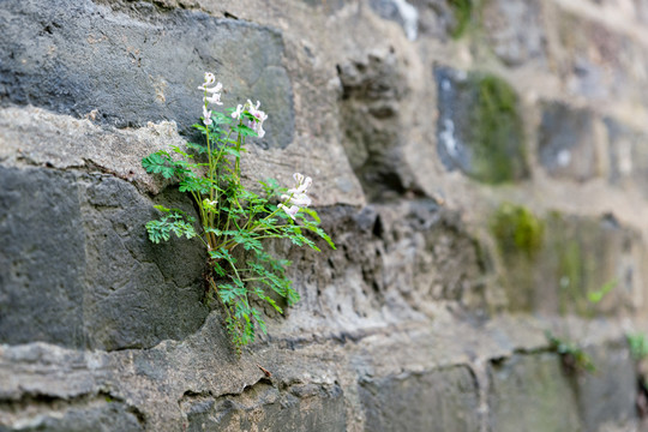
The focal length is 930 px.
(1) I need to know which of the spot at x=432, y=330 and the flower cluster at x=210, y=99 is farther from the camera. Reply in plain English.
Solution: The spot at x=432, y=330 is further away.
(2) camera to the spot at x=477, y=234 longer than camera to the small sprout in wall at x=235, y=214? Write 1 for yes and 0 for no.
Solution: 1
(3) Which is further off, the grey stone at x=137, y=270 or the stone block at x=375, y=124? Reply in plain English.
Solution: The stone block is more distant.
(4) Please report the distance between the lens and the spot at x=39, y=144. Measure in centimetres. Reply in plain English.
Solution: That's 74.8 cm.
